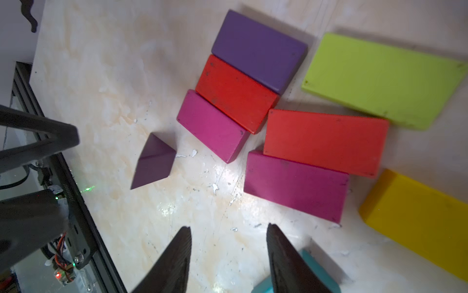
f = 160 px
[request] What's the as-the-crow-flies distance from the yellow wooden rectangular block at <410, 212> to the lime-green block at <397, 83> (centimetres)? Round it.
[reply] 6 centimeters
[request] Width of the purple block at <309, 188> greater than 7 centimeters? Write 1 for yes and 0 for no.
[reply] 0
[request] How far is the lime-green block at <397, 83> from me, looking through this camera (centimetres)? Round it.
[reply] 8 centimeters
